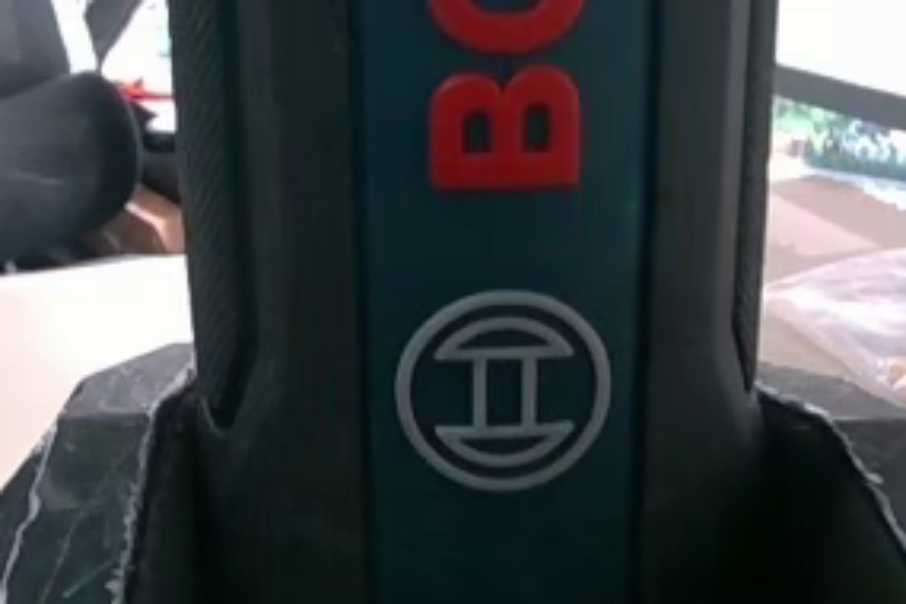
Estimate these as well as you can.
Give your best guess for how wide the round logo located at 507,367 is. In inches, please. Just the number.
0.5
